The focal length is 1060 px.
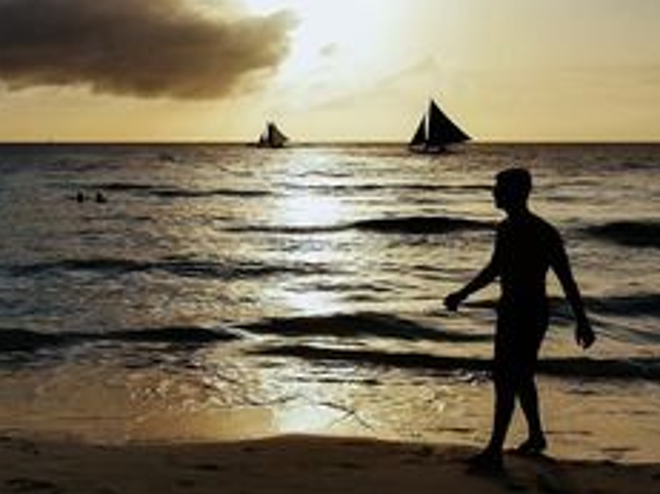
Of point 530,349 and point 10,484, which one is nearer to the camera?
point 10,484

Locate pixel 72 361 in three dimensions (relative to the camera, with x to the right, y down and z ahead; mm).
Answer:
(-3364, 1510, 13606)

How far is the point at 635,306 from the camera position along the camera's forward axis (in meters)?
21.4

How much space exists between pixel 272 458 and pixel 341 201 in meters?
51.4

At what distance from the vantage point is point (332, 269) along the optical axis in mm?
26946

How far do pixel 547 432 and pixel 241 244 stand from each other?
2408 centimetres

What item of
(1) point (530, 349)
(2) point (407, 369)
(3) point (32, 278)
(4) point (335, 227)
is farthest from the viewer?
(4) point (335, 227)

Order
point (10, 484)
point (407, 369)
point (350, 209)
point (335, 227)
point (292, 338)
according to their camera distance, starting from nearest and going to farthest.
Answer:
point (10, 484) < point (407, 369) < point (292, 338) < point (335, 227) < point (350, 209)

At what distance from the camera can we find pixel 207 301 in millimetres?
20362

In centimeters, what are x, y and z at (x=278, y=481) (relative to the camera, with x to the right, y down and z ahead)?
(-39, 170, 777)

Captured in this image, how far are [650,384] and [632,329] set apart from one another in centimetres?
509

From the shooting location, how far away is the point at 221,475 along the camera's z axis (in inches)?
310

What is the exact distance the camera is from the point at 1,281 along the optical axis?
73.3ft

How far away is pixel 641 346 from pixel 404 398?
5.65m

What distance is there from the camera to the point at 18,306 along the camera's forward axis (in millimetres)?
18528

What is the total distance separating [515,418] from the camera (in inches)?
430

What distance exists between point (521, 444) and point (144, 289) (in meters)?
13.3

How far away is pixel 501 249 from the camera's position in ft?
28.5

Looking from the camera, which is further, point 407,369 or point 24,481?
point 407,369

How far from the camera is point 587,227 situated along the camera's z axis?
43332 millimetres

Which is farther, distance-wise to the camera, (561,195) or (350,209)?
(561,195)

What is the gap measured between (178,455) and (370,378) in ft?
16.3

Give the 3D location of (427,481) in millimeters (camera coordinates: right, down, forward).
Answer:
(673, 1694, 7949)
